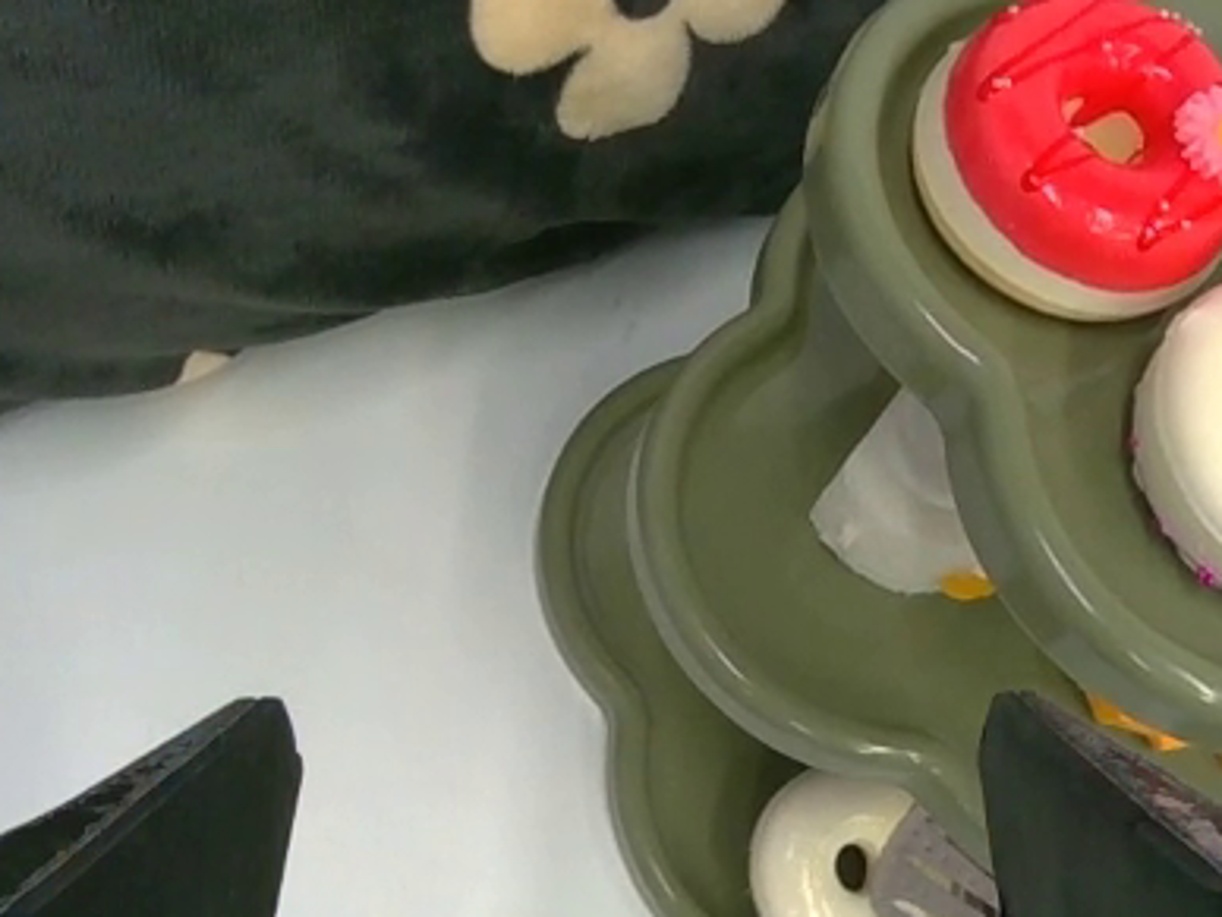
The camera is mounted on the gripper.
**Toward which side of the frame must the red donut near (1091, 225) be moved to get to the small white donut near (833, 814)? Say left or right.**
Left

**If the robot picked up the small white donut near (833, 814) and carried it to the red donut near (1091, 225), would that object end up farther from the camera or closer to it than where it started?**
Closer

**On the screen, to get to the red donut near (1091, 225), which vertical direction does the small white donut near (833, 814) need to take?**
Up

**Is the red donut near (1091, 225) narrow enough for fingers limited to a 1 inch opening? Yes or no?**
No

